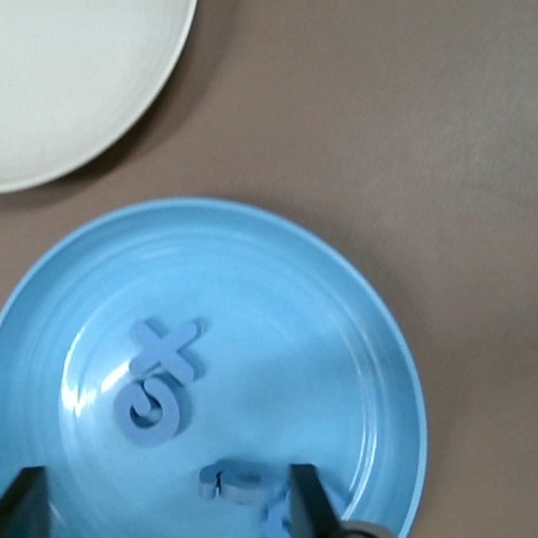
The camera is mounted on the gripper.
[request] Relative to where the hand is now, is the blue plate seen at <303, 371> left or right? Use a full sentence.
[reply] Relative to the gripper, the blue plate seen at <303, 371> is on the right.
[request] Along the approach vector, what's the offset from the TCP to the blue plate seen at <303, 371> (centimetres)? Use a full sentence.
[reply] In the pointing direction, the distance still to close between the jaws and the blue plate seen at <303, 371> is 6.9 cm.
